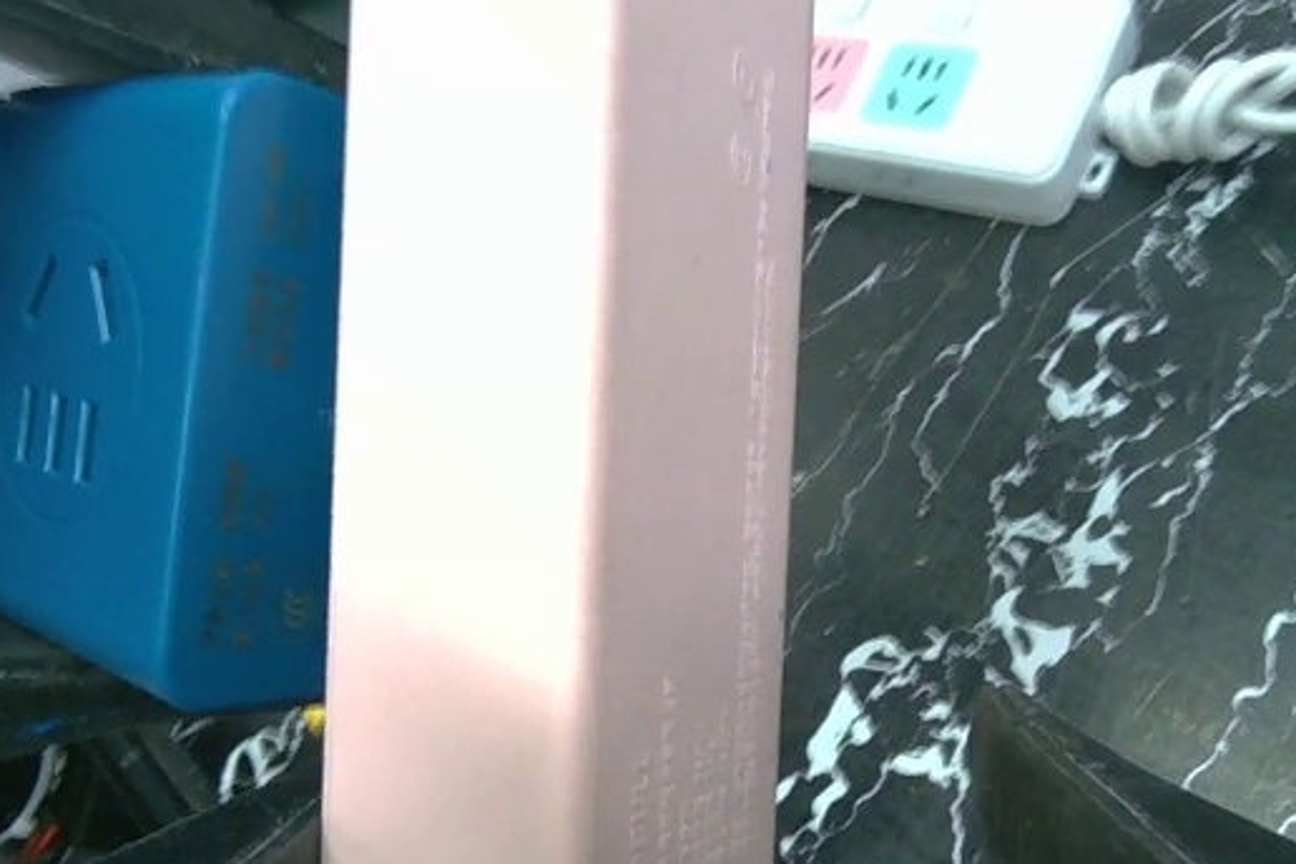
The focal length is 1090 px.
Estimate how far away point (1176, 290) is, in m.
0.357
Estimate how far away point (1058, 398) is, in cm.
36.2
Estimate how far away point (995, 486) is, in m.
0.362
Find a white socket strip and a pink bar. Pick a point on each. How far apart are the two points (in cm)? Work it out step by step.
White socket strip: at (948, 66), depth ~ 38.2 cm
Pink bar: at (558, 558), depth ~ 8.6 cm
Gap across the image ~ 19.7 cm
Depth gap = 38.2 - 8.6 = 29.6 cm
Total distance = sqrt(gap across the image**2 + depth gap**2) = sqrt(19.7**2 + 29.6**2) = 35.6 cm
